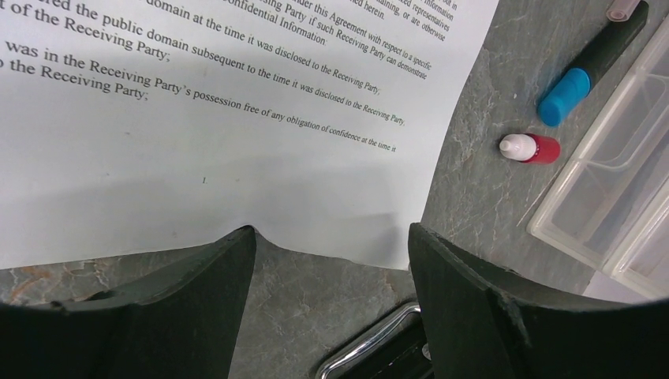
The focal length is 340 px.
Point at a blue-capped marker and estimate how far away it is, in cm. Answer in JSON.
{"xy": [596, 59], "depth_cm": 22.8}
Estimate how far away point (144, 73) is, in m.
0.105
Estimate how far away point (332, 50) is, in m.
0.136
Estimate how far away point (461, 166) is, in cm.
22.0
